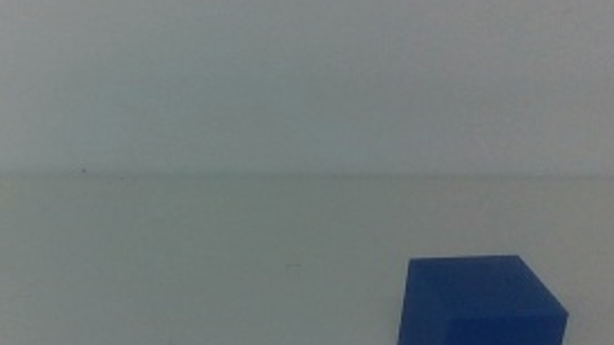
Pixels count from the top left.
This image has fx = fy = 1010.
From the lens, the spot at (462, 316) is about 0.412 meters away.
From the lens, the spot at (171, 28) is about 0.603 meters away.
From the lens, the blue cube at (480, 334) is about 0.420 meters away.
From the lens, the spot at (426, 193) is about 0.648 meters away.
From the lens, the spot at (361, 200) is about 0.630 meters away.
From the lens, the spot at (157, 341) is about 0.471 meters away.
Comparing the spot at (290, 77) with the spot at (442, 285), the nearer to the camera is the spot at (442, 285).
